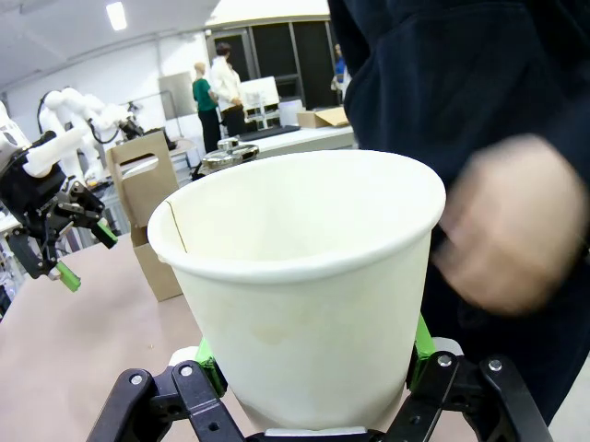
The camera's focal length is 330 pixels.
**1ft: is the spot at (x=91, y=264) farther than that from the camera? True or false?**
true

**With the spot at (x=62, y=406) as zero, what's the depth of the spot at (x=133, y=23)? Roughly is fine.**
12ft

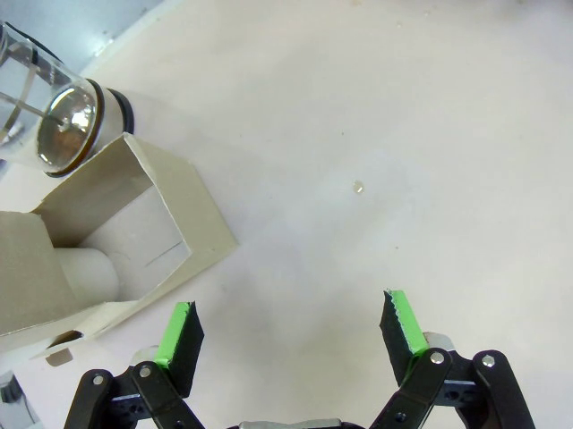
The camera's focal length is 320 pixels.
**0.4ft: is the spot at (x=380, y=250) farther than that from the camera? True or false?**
true

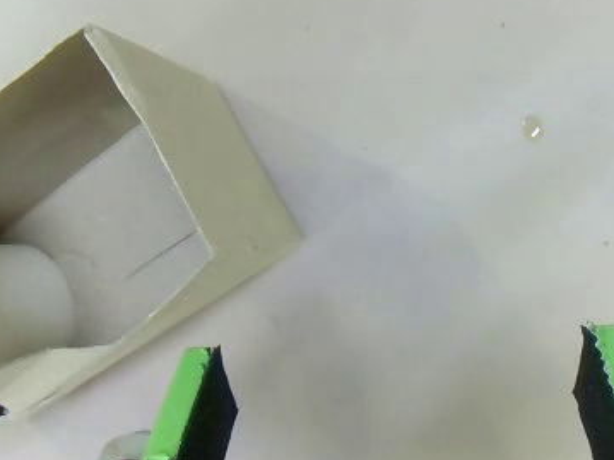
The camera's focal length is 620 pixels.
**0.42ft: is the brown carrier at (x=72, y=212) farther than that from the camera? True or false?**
true

